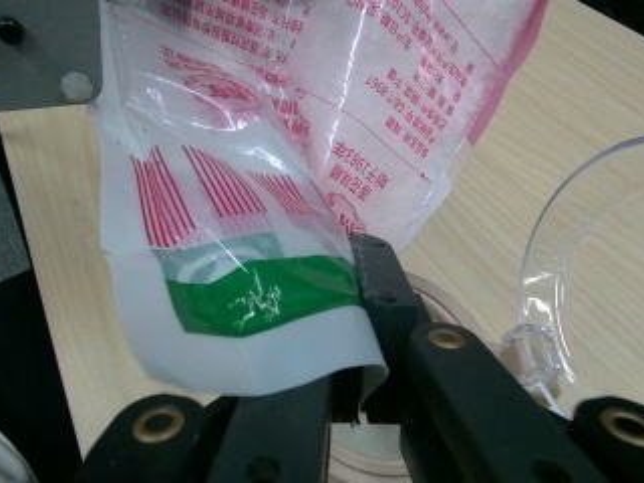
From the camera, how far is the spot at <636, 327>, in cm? 26.6 centimetres
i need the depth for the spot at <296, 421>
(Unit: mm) 61 millimetres
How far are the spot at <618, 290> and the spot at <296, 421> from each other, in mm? 291 millimetres
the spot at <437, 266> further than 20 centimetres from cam yes
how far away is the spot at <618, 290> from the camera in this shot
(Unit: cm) 28.0 centimetres
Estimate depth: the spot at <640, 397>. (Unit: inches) 9.5 inches
